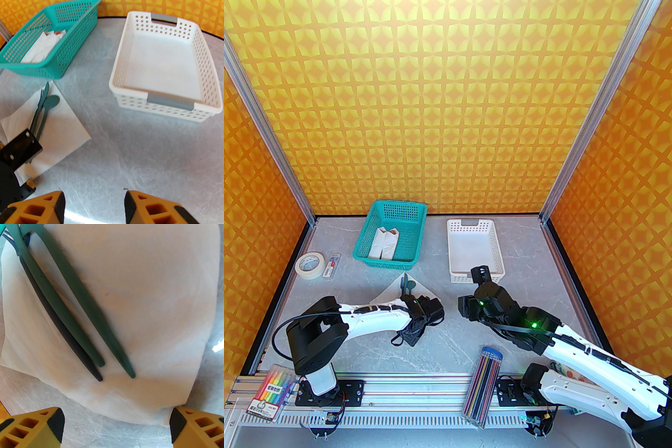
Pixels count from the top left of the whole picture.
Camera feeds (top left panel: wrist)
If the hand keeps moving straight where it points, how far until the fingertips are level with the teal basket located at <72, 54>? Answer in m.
approx. 0.357 m

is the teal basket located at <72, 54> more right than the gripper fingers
no

